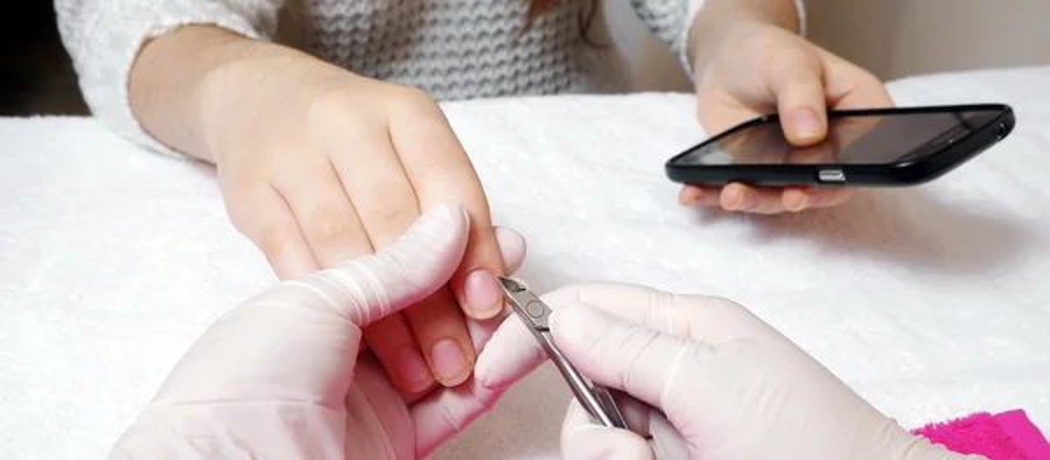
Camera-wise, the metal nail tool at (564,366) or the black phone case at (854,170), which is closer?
metal nail tool
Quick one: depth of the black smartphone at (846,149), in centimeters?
40.6
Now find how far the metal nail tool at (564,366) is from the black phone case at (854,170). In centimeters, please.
12.1
